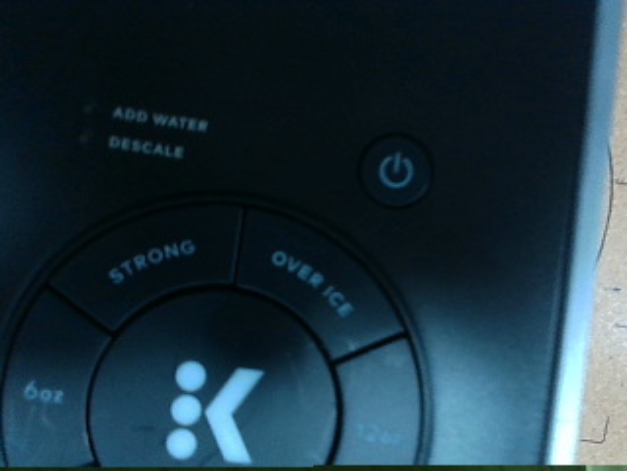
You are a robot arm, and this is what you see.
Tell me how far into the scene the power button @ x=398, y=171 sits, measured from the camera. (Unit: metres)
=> 0.099 metres
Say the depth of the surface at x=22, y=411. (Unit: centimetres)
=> 9.3 centimetres
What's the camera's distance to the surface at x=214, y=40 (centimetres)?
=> 9.7 centimetres
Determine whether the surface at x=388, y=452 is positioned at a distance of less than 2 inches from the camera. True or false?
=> False
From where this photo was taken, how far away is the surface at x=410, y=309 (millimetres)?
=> 98 millimetres
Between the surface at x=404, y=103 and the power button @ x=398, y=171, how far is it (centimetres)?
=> 1.1 centimetres
